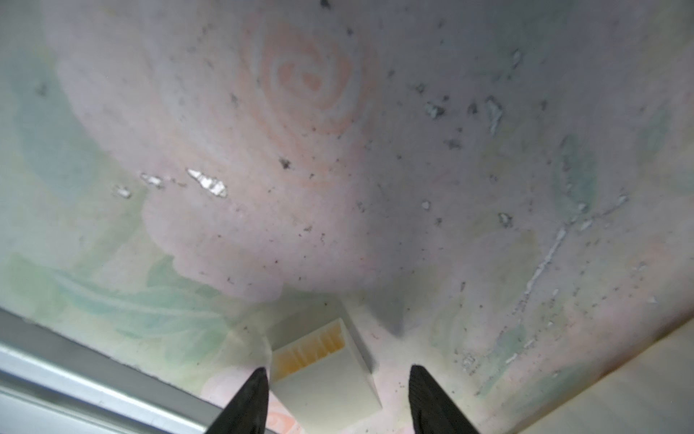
1. Next, the distance between the point at (189, 315) and the point at (277, 171). Give it in inches. A rough figure will do. Return JSON.
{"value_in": 2}
2. How far off is the cream brick at (322, 379) from whoever took this picture in inches? A rough figure will do. Return JSON.
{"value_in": 3}
3. Depth to the point at (287, 218), please. Give it in inches. A rough figure will do. Return JSON.
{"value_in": 3}
4. Distance of the point at (448, 276) from the lens in inches? A rough figure will do. Return JSON.
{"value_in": 4}
